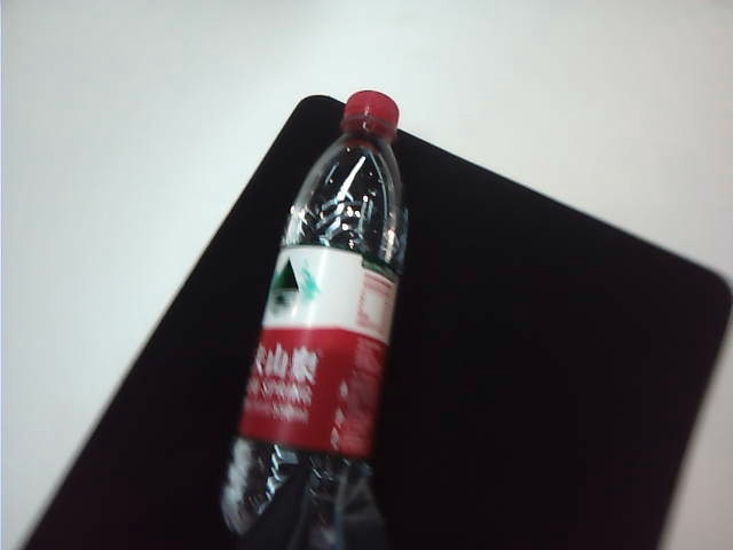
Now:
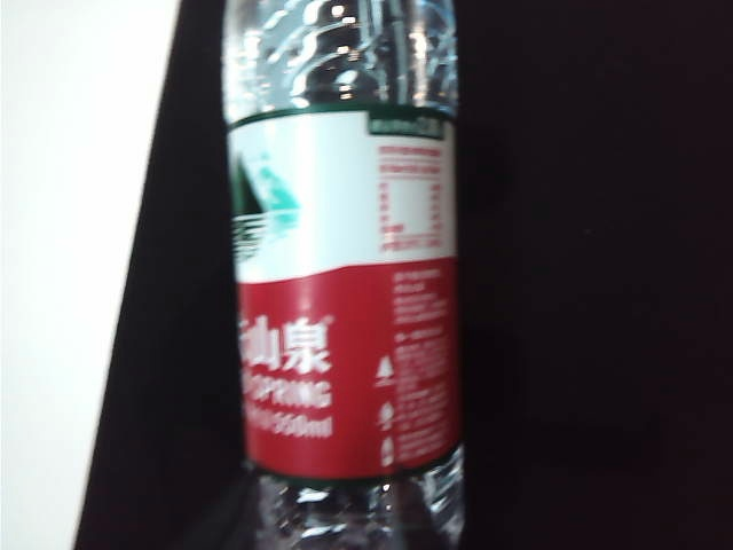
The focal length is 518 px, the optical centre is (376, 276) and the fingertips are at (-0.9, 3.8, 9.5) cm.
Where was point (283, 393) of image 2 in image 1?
[283, 390]
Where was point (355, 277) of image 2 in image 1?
[339, 334]
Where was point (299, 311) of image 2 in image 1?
[304, 345]
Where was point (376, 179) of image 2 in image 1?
[360, 287]
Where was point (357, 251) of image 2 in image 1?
[344, 321]
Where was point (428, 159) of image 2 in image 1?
[386, 289]
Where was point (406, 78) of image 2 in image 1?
[383, 248]
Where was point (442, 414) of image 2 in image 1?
[367, 433]
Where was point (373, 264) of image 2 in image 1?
[350, 330]
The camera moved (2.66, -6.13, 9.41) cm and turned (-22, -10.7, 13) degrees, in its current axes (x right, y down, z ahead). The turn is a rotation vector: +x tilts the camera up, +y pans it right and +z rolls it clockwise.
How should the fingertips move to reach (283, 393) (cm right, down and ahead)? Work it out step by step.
Match in image 1: (283, 390)
Lens distortion: small
Without the rotation = (283, 390) rotated by (22, 10.7, -13) degrees = (386, 196)
Disparity in y = 196 - 393 = -197 px
Pixels from centre = 196 - 276 = -80 px
Depth = (focal length * move down - pixels from centre * move ahead) / disparity = (518 * (-6.13) - (-80) * 9.41) / (-197) = (-3175.34 - (-752.8)) / (-197) = -2422.54 / (-197) = 12.3 cm
Right of the camera = (x - centre x) * depth / focal length = (283 - 376) * 12.3 / 518 = -2.2 cm
Down from the camera = (y - centre y) * depth / focal length = (393 - 276) * 12.3 / 518 = 2.8 cm
Offset = (right, down, depth) - fingertips = (-2.2, 2.8, 12.3) - (-0.9, 3.8, 9.5) = (-1.3, -1.0, 2.8) cm
Between the fingers? no
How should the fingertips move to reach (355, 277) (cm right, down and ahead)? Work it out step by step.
Match in image 1: (339, 334)
Lens distortion: small
Without the rotation = (339, 334) rotated by (22, 10.7, -13) degrees = (428, 128)
Disparity in y = 128 - 277 = -149 px
Pixels from centre = 128 - 276 = -148 px
Depth = (focal length * move down - pixels from centre * move ahead) / disparity = (518 * (-6.13) - (-148) * 9.41) / (-149) = (-3175.34 - (-1392.68)) / (-149) = -1782.66 / (-149) = 12.0 cm
Right of the camera = (x - centre x) * depth / focal length = (355 - 376) * 12.0 / 518 = -0.5 cm
Down from the camera = (y - centre y) * depth / focal length = (277 - 276) * 12.0 / 518 = 0.0 cm
Offset = (right, down, depth) - fingertips = (-0.5, 0.0, 12.0) - (-0.9, 3.8, 9.5) = (0.4, -3.8, 2.5) cm
Between the fingers? no
